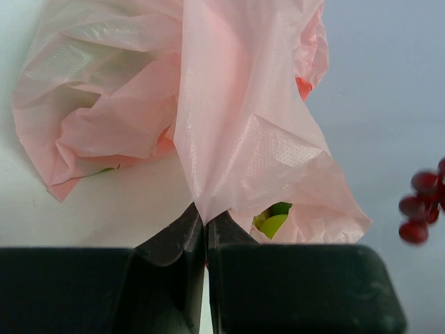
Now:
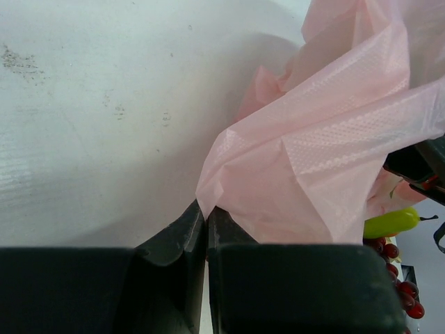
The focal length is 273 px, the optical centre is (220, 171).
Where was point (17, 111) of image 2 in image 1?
out of view
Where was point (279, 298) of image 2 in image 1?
on the gripper
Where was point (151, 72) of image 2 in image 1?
out of view
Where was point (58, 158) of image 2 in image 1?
out of view
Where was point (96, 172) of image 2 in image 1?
out of view
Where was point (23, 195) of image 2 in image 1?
out of view
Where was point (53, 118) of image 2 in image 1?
out of view
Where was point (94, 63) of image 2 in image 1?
out of view
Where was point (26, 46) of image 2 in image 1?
out of view
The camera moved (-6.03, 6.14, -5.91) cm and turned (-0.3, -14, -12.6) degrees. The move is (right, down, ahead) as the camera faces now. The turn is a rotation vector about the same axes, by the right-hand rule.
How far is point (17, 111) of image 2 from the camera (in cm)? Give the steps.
In image 1: out of view, so can't triangulate
Depth ≈ 14.3 cm
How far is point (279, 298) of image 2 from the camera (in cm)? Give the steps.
In image 1: it moves with the camera, so can't triangulate
Depth ≈ 3.0 cm
